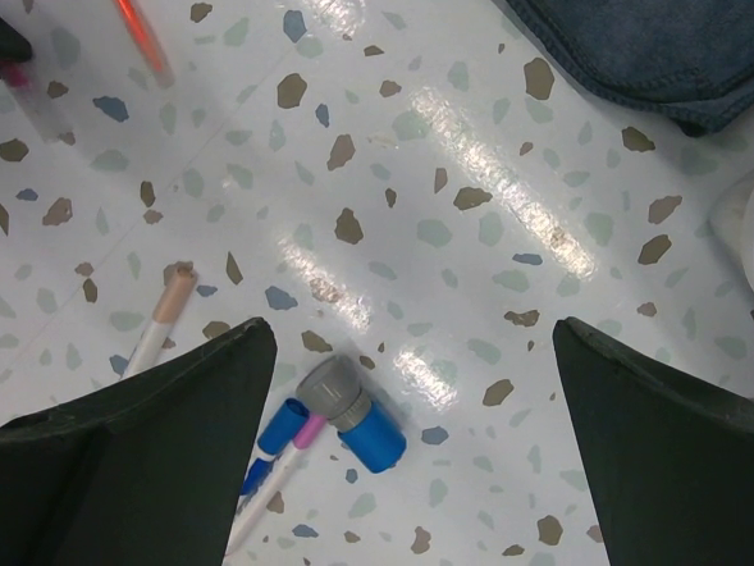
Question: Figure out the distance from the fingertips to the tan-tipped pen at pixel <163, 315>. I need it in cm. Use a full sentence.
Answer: The tan-tipped pen at pixel <163, 315> sits 19.2 centimetres from the gripper's fingertips.

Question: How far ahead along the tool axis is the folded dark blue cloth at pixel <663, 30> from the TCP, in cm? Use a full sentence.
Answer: The fingertips would come level with the folded dark blue cloth at pixel <663, 30> after a forward move of 16.7 centimetres.

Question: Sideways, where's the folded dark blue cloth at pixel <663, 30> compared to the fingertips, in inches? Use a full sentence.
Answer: The side offset from the fingertips to the folded dark blue cloth at pixel <663, 30> works out to 4.9 inches to the right.

